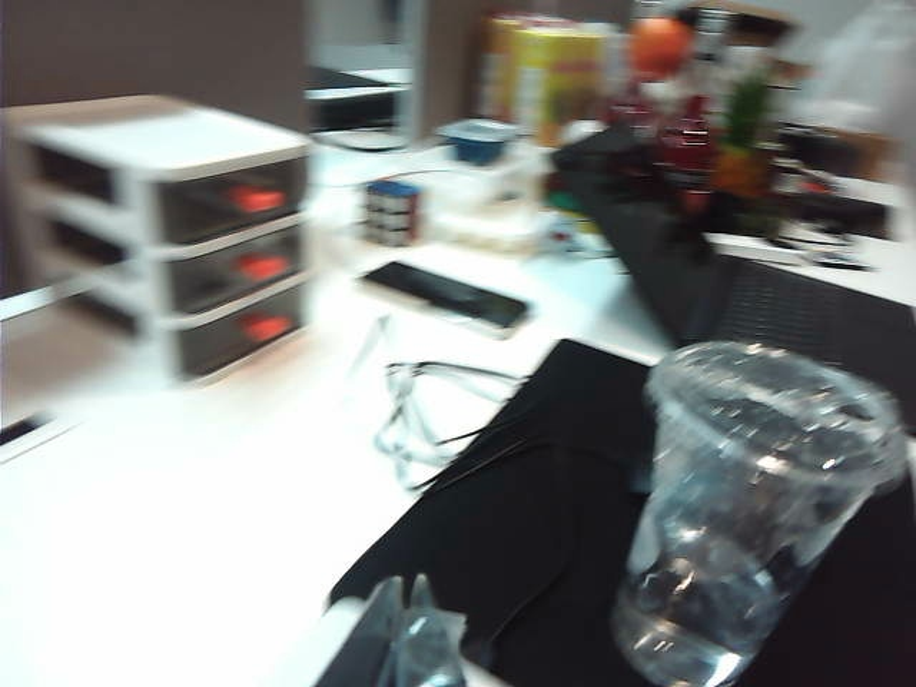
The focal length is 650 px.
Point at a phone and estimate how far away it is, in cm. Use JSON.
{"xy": [445, 295], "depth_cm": 61.6}
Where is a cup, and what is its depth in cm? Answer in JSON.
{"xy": [744, 503], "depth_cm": 23.9}
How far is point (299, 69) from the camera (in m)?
0.658
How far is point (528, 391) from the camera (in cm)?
50.0
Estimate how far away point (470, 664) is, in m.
0.286
